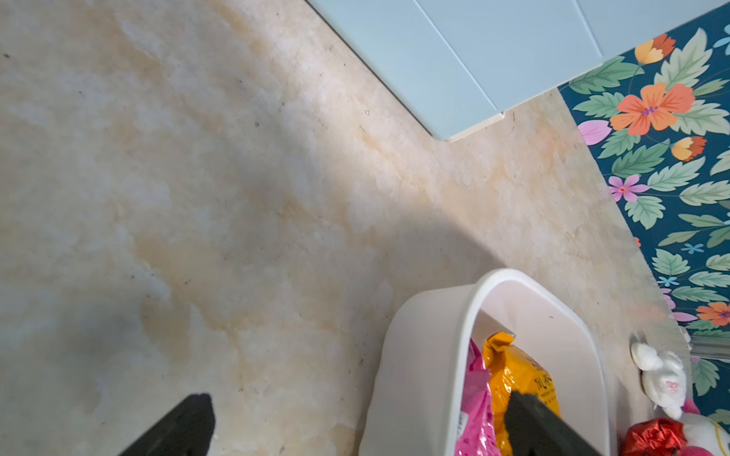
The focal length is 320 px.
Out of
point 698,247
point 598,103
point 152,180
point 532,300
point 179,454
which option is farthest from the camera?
point 698,247

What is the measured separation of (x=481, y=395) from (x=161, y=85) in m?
0.191

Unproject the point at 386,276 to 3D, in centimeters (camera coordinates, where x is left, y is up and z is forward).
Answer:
(-1.3, -2.8, 19.1)

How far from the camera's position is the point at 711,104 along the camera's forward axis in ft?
1.268

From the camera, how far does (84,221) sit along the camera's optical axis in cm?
11.4

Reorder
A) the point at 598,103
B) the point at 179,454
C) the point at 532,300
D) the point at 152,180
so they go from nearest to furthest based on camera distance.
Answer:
the point at 179,454 < the point at 152,180 < the point at 532,300 < the point at 598,103

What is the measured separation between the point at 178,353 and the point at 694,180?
65.8 centimetres

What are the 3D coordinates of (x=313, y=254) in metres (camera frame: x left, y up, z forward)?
(0.027, -0.013, 0.165)

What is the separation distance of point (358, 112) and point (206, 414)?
0.164 m

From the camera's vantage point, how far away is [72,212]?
11.2 centimetres

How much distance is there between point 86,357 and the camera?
108 mm

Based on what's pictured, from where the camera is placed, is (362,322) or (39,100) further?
(362,322)

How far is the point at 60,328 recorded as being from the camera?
0.347ft

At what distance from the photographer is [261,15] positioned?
168mm

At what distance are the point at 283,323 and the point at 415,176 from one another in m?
0.127

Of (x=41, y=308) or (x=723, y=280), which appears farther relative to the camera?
(x=723, y=280)

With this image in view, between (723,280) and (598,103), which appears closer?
(598,103)

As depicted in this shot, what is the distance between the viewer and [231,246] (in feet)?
0.465

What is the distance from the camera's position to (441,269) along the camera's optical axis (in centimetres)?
22.1

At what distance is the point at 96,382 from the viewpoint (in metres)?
0.109

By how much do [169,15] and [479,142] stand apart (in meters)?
0.233

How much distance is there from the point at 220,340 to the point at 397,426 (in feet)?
0.285

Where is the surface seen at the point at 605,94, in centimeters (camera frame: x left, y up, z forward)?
(-33.2, 17.1, 42.8)
